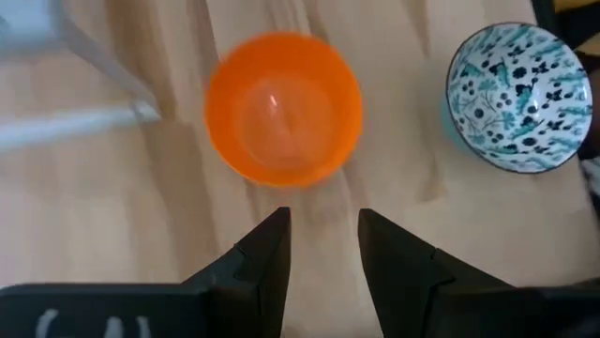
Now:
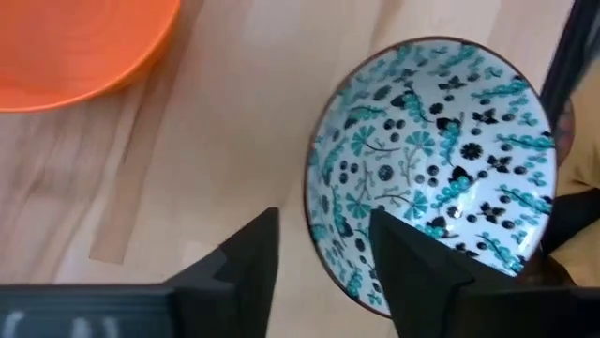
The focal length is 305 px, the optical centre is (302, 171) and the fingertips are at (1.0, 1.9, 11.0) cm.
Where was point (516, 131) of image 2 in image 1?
[538, 48]
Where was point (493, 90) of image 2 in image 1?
[512, 38]
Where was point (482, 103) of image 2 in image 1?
[510, 46]
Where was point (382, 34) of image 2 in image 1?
[427, 47]
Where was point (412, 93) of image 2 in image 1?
[468, 65]
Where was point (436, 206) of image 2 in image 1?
[519, 113]
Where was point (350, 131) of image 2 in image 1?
[450, 103]
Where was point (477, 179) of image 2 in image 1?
[533, 84]
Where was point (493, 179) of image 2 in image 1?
[542, 78]
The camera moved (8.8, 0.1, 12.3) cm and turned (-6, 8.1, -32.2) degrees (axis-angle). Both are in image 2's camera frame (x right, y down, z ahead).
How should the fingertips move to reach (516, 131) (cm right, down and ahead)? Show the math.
Same point in image 1: (538, 48)
Lens distortion: small
With the camera's turn undone = (538, 48) rotated by (6, -8.1, 32.2) degrees = (515, 151)
Parallax in y = 151 − 131 = 20 px
Pixels from centre = 151 − 171 = -20 px
Depth = (focal length × move down − pixels from centre × move ahead) / parallax = (305 × 0.1 − (-20) × 12.3) / 20 = (30.5 − (-246)) / 20 = 276.5 / 20 = 13.8 cm
Right of the camera = (x − centre x) × depth / focal length = (516 − 302) × 13.8 / 305 = 9.7 cm
Down from the camera = (y − centre y) × depth / focal length = (131 − 171) × 13.8 / 305 = -1.8 cm
Offset = (right, down, depth) − fingertips = (9.7, -1.8, 13.8) − (1.0, 1.9, 11.0) = (8.7, -3.7, 2.8) cm
Would closing now pinch that exact spot? no
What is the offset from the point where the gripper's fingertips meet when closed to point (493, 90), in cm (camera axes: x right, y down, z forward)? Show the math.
Same point in image 1: (512, 38)
Lens distortion: small
With the camera's turn undone = (512, 38) rotated by (6, -8.1, 32.2) degrees = (503, 130)
Parallax in y = 130 − 90 = 40 px
Pixels from centre = 130 − 171 = -41 px
Depth = (focal length × move down − pixels from centre × move ahead) / parallax = (305 × 0.1 − (-41) × 12.3) / 40 = (30.5 − (-504.3)) / 40 = 534.8 / 40 = 13.4 cm
Right of the camera = (x − centre x) × depth / focal length = (493 − 302) × 13.4 / 305 = 8.4 cm
Down from the camera = (y − centre y) × depth / focal length = (90 − 171) × 13.4 / 305 = -3.6 cm
Offset = (right, down, depth) − fingertips = (8.4, -3.6, 13.4) − (1.0, 1.9, 11.0) = (7.4, -5.5, 2.4) cm
Would closing now pinch that exact spot? no
